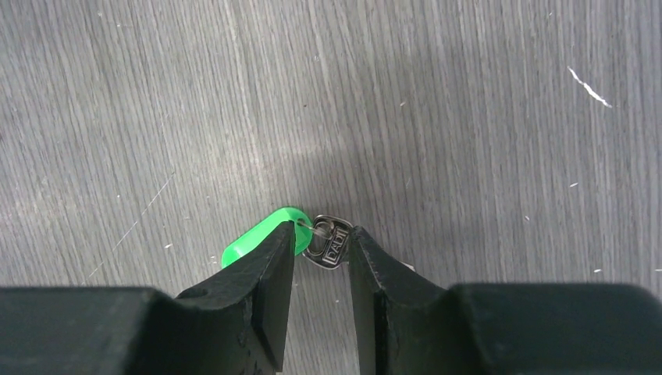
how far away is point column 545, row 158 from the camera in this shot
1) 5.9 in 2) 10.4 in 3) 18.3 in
1
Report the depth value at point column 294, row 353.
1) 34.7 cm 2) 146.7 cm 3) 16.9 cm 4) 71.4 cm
3
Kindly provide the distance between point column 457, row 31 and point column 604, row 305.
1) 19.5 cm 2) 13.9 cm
2
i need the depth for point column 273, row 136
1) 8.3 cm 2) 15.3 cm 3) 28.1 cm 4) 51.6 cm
2
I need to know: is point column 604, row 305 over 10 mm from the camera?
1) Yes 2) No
1
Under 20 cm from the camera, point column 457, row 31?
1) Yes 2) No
1
